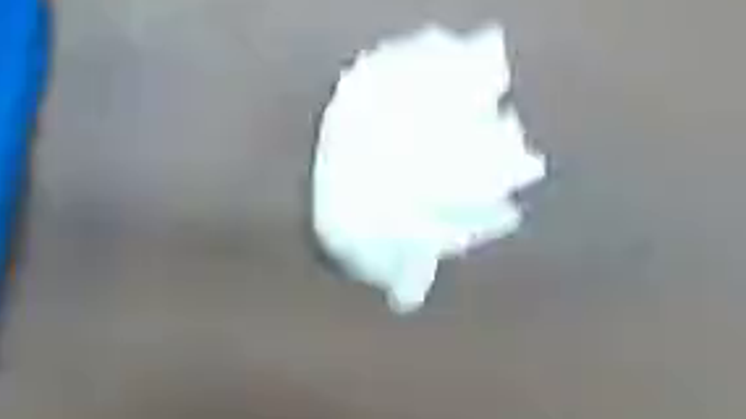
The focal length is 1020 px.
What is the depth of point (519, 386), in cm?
47.4
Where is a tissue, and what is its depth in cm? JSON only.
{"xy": [420, 166], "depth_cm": 43.9}
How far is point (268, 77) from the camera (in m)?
0.45
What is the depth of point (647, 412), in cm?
47.9
